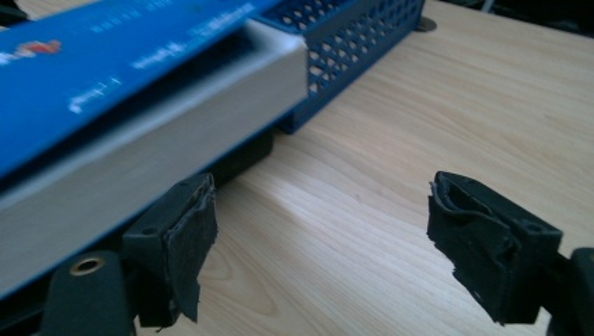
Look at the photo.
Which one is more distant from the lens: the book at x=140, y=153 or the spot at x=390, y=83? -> The spot at x=390, y=83.
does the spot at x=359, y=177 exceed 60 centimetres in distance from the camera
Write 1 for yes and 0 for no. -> 0
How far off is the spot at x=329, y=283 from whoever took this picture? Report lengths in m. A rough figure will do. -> 0.19 metres.
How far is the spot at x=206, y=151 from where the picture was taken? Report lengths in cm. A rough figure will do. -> 17 centimetres.
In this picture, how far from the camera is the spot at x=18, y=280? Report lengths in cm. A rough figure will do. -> 14 centimetres.
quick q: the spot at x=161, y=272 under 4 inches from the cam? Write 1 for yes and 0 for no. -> 1
